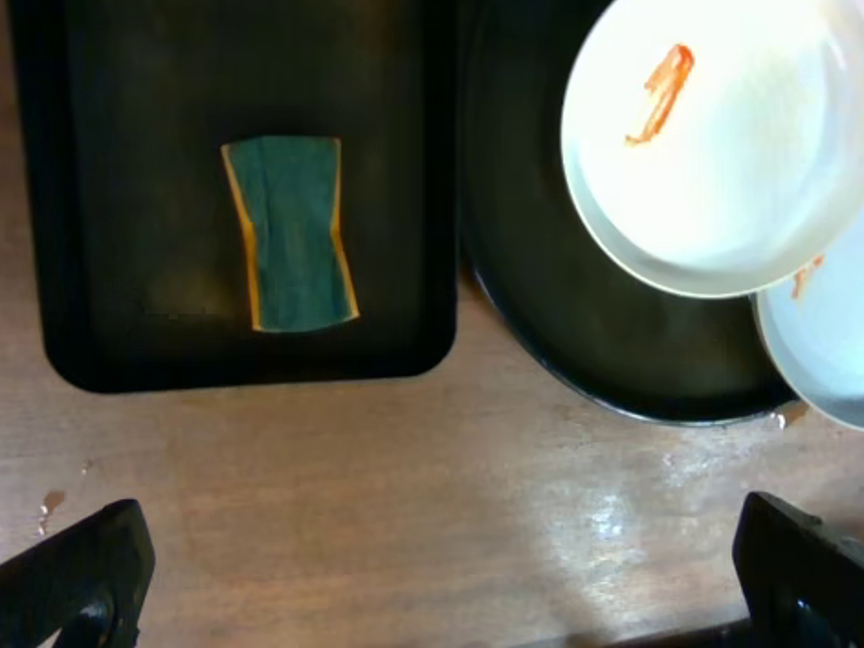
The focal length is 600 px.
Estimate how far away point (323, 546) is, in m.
0.343
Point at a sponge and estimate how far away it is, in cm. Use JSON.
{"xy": [290, 234], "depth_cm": 28.3}
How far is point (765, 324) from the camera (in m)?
0.370
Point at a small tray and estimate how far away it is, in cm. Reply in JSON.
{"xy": [400, 153], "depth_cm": 31.7}
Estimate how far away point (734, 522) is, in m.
0.419
